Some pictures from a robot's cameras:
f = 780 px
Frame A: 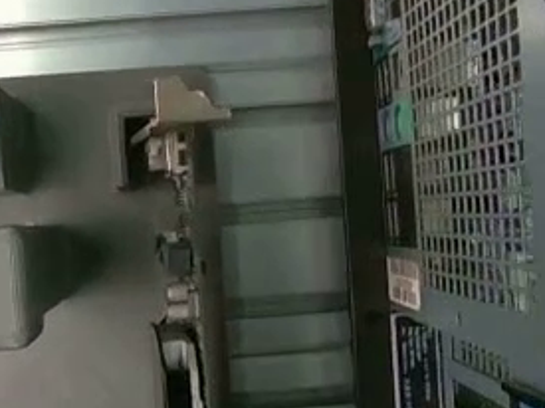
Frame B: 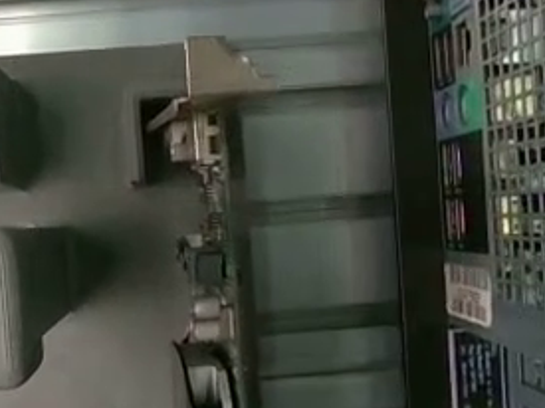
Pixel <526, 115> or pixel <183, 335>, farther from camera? pixel <183, 335>
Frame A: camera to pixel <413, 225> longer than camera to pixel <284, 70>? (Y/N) N
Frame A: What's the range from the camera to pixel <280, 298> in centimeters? ~32.7 cm
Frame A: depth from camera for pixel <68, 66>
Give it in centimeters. ~31.8 cm
